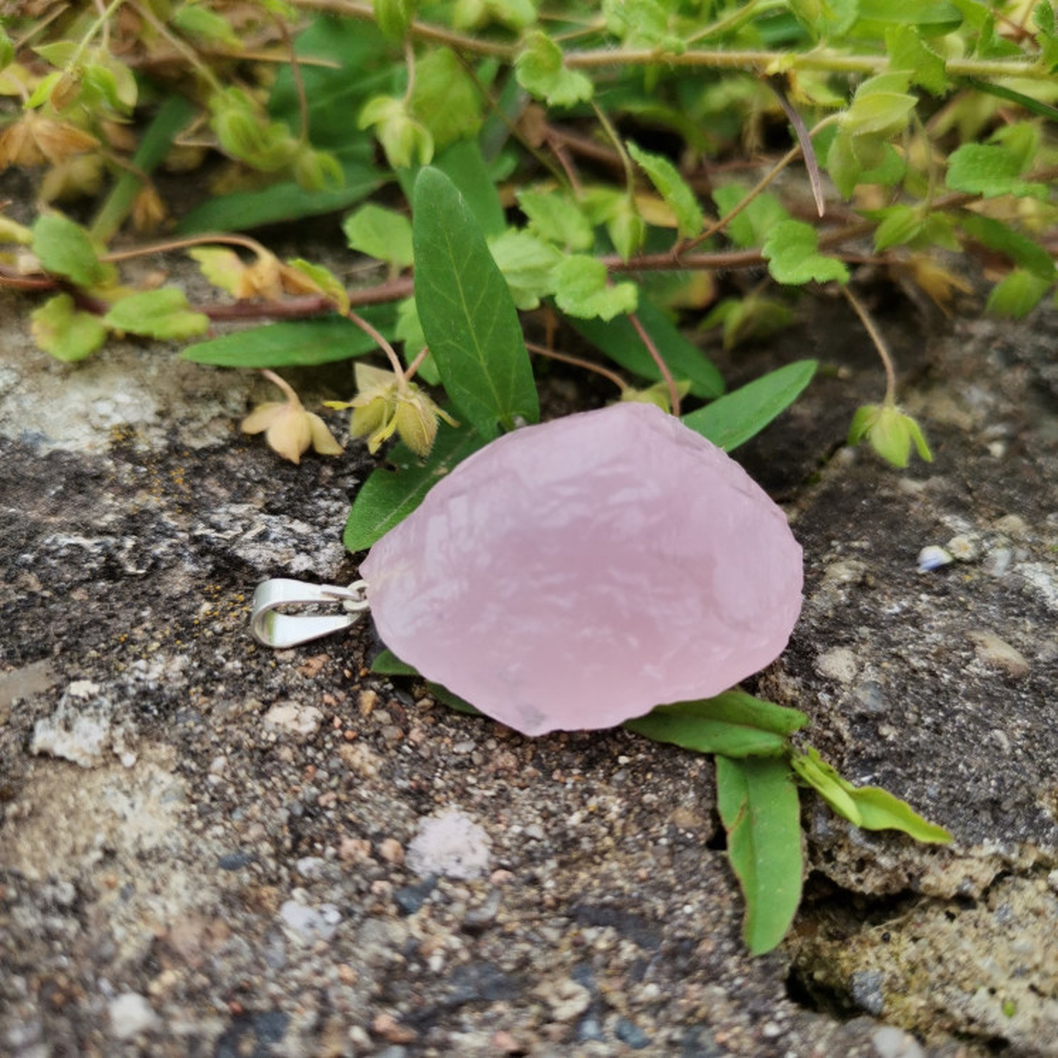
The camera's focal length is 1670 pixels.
**What's the straight distance from the green leaf @ (467, 311) over to the rose quartz pendant @ (590, 573) (centimetres)?**
2.9 cm

**What's the straight distance from the plant stem @ (756, 189) over to the metal pendant clasp @ (302, 623) (centimetres)?**
5.6 cm

**What's the straight distance from the small pebble @ (448, 847) over to the thin twig @ (803, 142) (centimetres)?**
6.8 cm

**What gripper opening do I need for the rose quartz pendant @ (590, 573) (centimetres)?**
2.5 cm

**longest dimension the plant stem @ (756, 189)
In centimetres, please.**
1.9 cm

